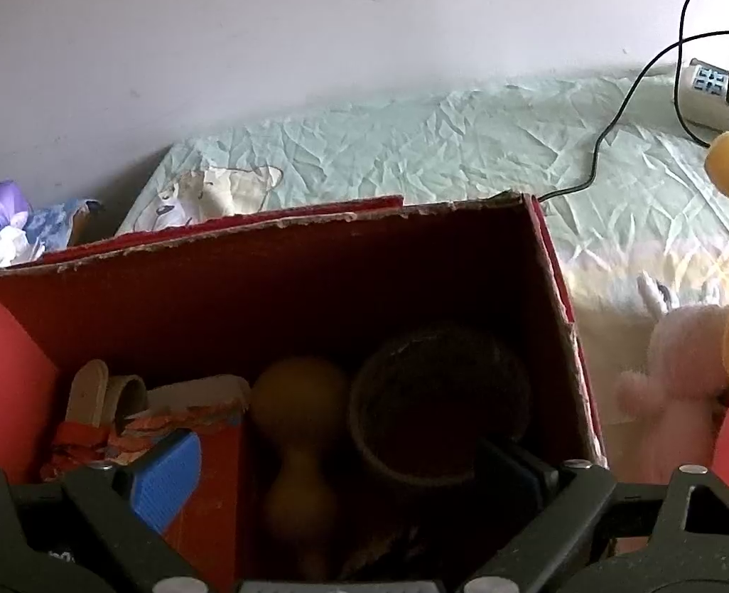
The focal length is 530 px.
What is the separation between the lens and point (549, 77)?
558 mm

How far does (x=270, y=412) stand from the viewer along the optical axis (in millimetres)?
250

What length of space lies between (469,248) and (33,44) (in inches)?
25.03

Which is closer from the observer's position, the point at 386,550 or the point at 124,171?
the point at 386,550

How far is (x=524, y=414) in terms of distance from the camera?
8.45 inches

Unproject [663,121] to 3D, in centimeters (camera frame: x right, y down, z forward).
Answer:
(30.7, -17.9, 46.0)

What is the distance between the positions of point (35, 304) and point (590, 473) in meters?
0.290

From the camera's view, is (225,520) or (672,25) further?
(672,25)

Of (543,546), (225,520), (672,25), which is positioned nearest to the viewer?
(543,546)

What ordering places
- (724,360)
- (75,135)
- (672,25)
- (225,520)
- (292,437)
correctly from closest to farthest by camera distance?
(724,360) < (225,520) < (292,437) < (672,25) < (75,135)

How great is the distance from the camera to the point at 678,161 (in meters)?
0.412

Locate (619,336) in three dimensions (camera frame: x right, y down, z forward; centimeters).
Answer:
(15.6, 2.4, 29.8)

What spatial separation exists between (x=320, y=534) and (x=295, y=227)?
135 mm

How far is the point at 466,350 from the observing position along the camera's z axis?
0.249 meters

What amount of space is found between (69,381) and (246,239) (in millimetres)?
195

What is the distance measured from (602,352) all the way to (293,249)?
0.193 metres

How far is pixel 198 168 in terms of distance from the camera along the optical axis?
54.7 centimetres

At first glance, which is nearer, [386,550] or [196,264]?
[386,550]

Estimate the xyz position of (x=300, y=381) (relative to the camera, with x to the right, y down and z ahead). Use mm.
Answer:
(-31, 41, 253)

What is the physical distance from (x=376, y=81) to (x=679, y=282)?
406mm

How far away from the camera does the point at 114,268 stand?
0.238 m

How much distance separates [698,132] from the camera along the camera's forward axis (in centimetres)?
43.7

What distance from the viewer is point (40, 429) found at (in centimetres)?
28.5
